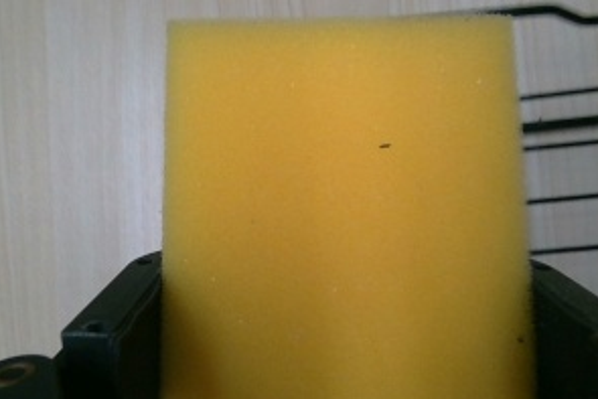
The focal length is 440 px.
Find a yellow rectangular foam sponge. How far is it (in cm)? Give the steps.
Pixel: (349, 359)
Opposite edges: (165, 251), (526, 251)
Apparent size = 526 - 165 = 361 px
Physical size: about 6.6 cm
Depth = focal length * physical size / apparent size = 440 * 6.6 / 361 = 8.0 cm
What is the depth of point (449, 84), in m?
0.08
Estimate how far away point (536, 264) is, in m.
0.09
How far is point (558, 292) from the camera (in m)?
0.08
